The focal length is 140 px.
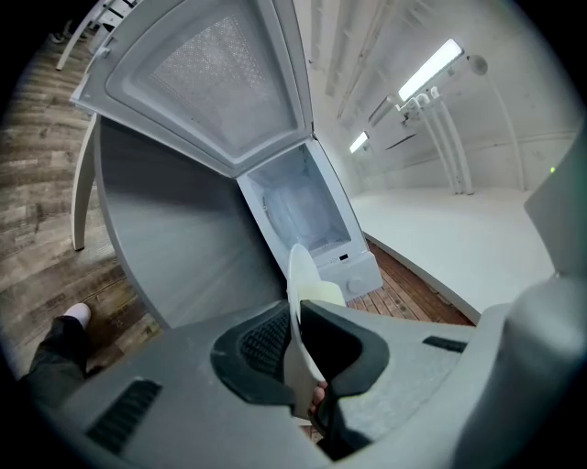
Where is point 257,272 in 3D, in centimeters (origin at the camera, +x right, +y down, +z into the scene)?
(-8.2, 8.8, 29.6)

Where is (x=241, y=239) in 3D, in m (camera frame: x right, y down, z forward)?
(-0.116, 0.015, 0.297)

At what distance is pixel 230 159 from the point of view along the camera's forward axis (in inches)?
10.75

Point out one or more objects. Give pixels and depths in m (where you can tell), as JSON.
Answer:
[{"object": "microwave", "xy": [307, 212], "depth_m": 0.609}, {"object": "plate", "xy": [298, 284]}]

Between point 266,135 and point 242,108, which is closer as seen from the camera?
point 242,108

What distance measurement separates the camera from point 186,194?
0.187m

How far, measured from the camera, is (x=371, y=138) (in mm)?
2539

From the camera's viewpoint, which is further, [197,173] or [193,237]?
[197,173]

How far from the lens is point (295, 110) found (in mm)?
211

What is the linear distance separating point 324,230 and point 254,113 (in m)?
0.491

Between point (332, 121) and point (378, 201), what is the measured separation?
3472 mm

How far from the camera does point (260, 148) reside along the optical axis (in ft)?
0.928

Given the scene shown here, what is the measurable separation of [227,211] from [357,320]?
11.86 inches

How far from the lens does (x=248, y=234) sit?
33.4cm

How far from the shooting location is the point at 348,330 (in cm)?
6.2

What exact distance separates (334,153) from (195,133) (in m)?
5.125

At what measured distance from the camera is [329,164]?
316 mm

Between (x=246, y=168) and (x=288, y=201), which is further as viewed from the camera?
(x=288, y=201)
